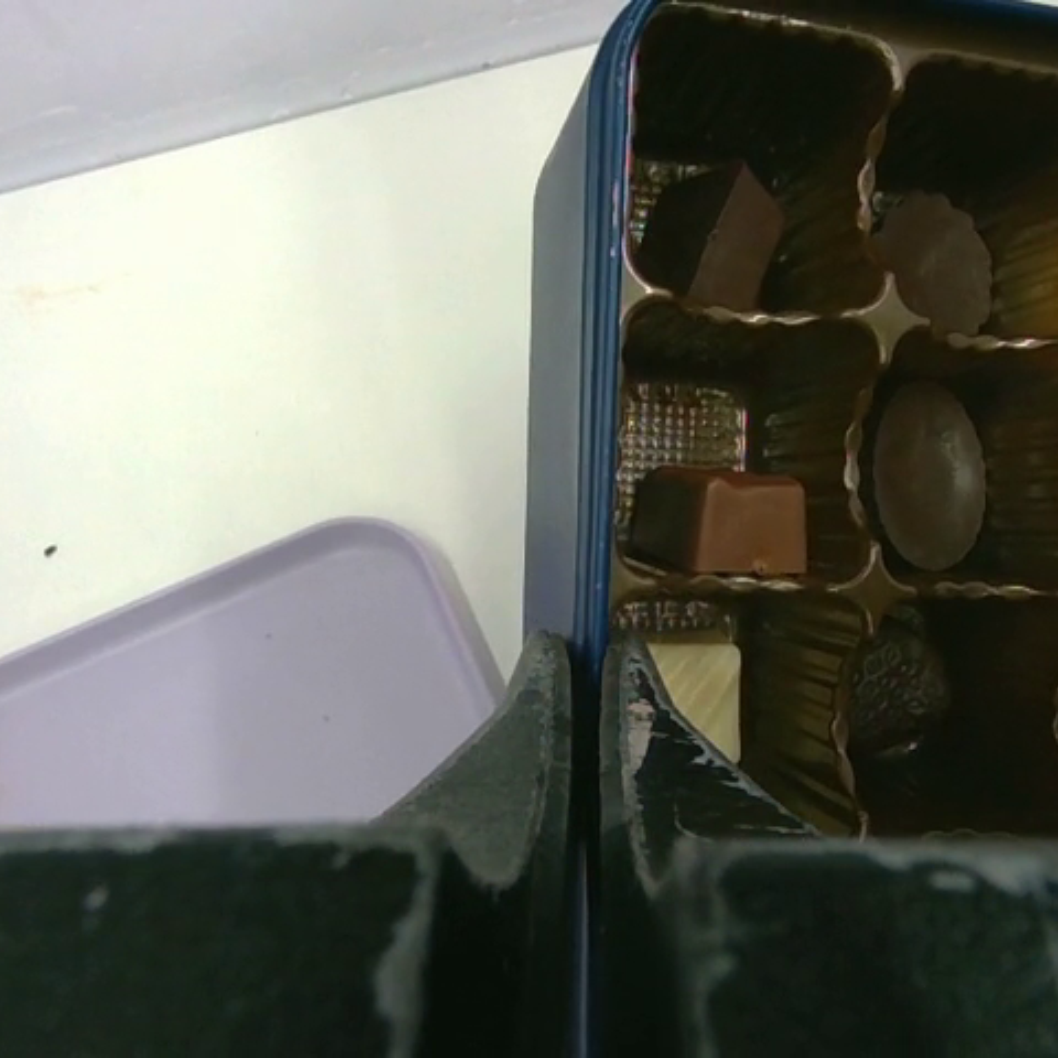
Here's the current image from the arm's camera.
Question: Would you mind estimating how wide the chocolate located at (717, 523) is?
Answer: 1.7 centimetres

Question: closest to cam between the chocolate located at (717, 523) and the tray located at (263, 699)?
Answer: the chocolate

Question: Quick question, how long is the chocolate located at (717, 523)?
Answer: 2.9 centimetres

